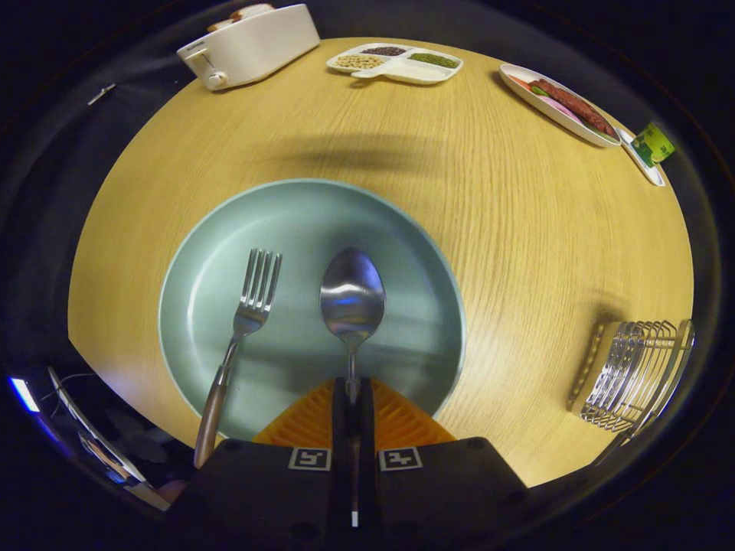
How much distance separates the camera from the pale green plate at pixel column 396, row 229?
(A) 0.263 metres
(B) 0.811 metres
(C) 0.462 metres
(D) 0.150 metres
D
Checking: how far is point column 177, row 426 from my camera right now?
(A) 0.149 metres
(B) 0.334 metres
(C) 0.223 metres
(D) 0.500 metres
A
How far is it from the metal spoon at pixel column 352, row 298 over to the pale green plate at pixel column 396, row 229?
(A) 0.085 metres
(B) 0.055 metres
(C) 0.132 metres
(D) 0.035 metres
B
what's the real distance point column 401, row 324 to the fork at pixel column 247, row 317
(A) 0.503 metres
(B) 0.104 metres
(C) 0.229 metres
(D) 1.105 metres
B
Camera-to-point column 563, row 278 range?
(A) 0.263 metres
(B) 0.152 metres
B
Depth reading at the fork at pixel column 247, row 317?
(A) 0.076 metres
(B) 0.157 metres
B
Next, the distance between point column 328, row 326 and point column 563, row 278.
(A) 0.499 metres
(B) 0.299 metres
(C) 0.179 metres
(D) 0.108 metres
C
